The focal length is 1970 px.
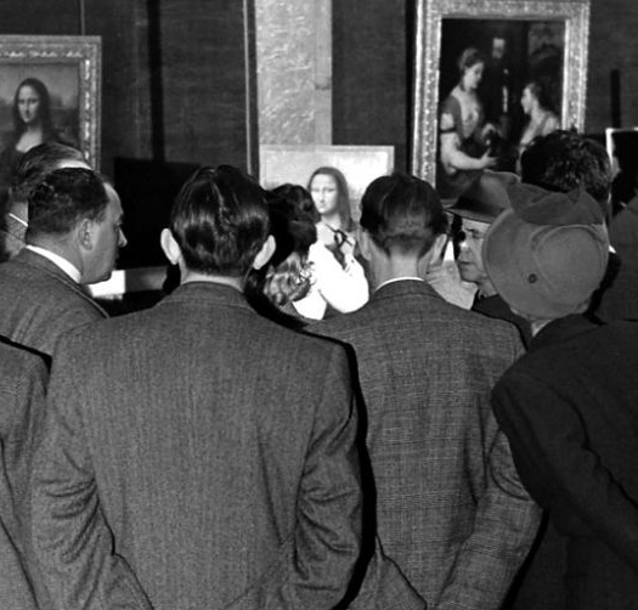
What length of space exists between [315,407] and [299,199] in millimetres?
2687

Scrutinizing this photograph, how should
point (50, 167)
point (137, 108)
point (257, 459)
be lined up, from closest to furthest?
point (257, 459)
point (50, 167)
point (137, 108)

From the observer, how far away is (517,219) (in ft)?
13.1

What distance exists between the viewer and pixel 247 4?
33.0 feet

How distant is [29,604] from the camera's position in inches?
157

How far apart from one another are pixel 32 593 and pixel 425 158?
7010 mm

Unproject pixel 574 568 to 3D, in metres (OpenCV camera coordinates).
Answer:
(0.51, 0.53, 3.92)

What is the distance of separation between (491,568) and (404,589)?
0.63 ft

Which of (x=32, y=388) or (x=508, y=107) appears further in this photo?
(x=508, y=107)

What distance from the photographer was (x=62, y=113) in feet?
29.0

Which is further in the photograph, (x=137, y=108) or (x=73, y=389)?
(x=137, y=108)

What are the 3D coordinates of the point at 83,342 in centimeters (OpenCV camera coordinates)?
(-44, 7, 370)

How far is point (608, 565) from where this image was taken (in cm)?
387

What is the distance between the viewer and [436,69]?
10.8m

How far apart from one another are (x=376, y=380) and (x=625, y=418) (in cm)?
57

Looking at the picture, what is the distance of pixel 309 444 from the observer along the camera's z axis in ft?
12.0

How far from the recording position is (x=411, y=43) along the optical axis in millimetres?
10866

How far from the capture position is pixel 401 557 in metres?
4.14

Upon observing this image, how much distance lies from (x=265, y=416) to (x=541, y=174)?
5.39 ft

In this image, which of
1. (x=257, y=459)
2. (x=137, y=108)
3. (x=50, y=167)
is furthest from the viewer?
(x=137, y=108)

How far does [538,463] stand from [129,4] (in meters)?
6.12

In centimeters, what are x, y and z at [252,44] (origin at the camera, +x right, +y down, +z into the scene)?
(-34, -132, 1006)

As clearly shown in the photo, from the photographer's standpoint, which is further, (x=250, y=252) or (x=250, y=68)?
(x=250, y=68)
